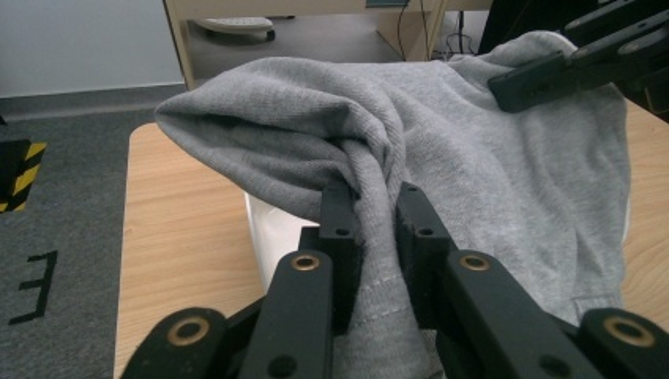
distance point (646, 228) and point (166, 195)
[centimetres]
54.2 cm
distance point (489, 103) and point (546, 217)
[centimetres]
7.3 cm
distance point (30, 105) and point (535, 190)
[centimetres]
172.3 cm
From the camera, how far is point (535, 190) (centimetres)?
18.8 cm
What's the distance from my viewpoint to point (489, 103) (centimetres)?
20.5 cm
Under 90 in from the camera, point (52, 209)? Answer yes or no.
yes
